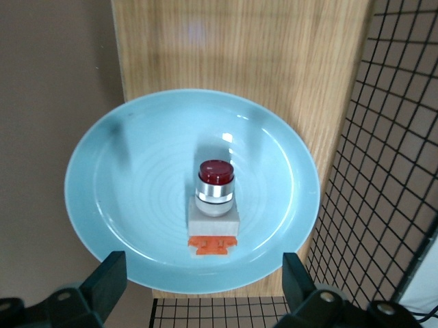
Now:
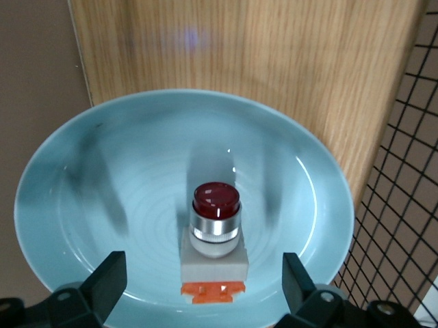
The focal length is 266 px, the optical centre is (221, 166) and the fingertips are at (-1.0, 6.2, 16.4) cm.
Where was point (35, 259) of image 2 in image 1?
[76, 220]
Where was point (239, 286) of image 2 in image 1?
[233, 240]
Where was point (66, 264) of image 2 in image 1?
[97, 225]
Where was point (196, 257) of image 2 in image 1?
[200, 216]
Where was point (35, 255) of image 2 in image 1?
[76, 215]
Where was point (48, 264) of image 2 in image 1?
[85, 224]
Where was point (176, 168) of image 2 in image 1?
[185, 149]
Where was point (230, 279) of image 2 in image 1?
[225, 234]
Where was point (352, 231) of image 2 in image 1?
[319, 200]
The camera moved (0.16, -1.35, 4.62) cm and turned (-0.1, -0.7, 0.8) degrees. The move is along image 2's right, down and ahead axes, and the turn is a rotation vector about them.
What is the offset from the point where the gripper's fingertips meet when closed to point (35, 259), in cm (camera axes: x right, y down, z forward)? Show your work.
In image 1: (76, 220)
Lens distortion: small
With the camera's turn undone = (76, 220) rotated by (0.1, 0.7, -0.8) degrees = (81, 221)
Parallax in x = 81 - 35 = 46 px
Pixels from centre = 81 - 221 = -140 px
Depth = (focal length * move right - pixels from centre * move ahead) / parallax = (266 * 0.16 - (-140) * 4.62) / 46 = (42.56 - (-646.8)) / 46 = 689.36 / 46 = 15.0 cm
Right of the camera = (x - centre x) * depth / focal length = (35 - 221) * 15.0 / 266 = -10.5 cm
Down from the camera = (y - centre y) * depth / focal length = (259 - 166) * 15.0 / 266 = 5.2 cm
Offset = (right, down, depth) - fingertips = (-10.5, 5.2, 15.0) - (-1.0, 6.2, 16.4) = (-9.5, -1.0, -1.4) cm
Would closing now pinch that exact spot? no
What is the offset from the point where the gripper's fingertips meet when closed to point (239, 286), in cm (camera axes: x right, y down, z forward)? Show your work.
In image 1: (233, 240)
Lens distortion: small
With the camera's turn undone = (233, 240) rotated by (0.1, 0.7, -0.8) degrees = (237, 239)
Parallax in y = 239 - 286 = -47 px
Pixels from centre = 239 - 166 = 73 px
Depth = (focal length * move down - pixels from centre * move ahead) / parallax = (266 * (-1.35) - 73 * 4.62) / (-47) = (-359.1 - 337.26) / (-47) = -696.36 / (-47) = 14.8 cm
Right of the camera = (x - centre x) * depth / focal length = (239 - 221) * 14.8 / 266 = 1.0 cm
Down from the camera = (y - centre y) * depth / focal length = (286 - 166) * 14.8 / 266 = 6.7 cm
Offset = (right, down, depth) - fingertips = (1.0, 6.7, 14.8) - (-1.0, 6.2, 16.4) = (2.0, 0.5, -1.6) cm
Would closing now pinch that exact spot? maybe
